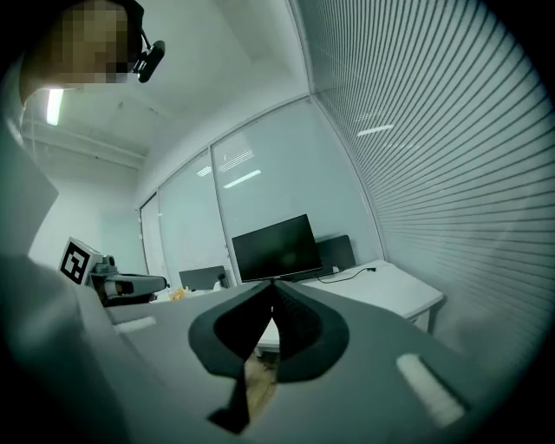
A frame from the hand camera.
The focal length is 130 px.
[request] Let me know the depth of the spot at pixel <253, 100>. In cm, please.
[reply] Roughly 113.3 cm.
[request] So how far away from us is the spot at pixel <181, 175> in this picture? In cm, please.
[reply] Roughly 142.6 cm.
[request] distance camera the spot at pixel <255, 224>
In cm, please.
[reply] Roughly 108.1 cm.
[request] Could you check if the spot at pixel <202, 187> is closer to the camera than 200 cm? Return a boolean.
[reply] True
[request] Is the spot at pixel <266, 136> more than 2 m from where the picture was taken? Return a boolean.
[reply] False
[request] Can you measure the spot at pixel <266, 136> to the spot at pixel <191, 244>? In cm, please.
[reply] Roughly 137.0 cm.
